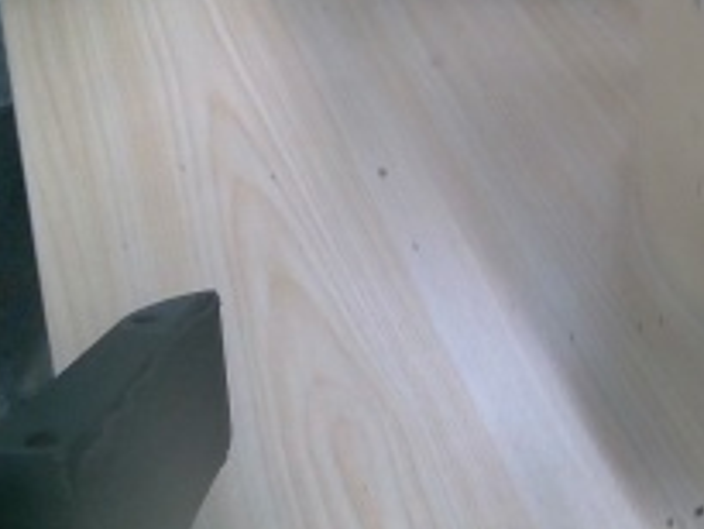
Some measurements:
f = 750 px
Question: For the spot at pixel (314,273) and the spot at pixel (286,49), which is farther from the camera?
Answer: The spot at pixel (286,49)

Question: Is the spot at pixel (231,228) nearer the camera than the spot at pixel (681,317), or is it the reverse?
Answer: The spot at pixel (681,317)

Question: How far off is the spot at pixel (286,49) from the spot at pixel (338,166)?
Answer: 0.064 meters

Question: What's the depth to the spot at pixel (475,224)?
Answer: 0.227 meters

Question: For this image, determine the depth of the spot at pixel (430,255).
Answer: 0.225 meters

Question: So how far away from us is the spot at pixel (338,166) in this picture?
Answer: 0.252 meters

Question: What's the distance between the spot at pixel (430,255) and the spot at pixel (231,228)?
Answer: 0.067 meters

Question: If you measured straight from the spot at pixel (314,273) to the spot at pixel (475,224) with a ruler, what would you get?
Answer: 0.051 meters

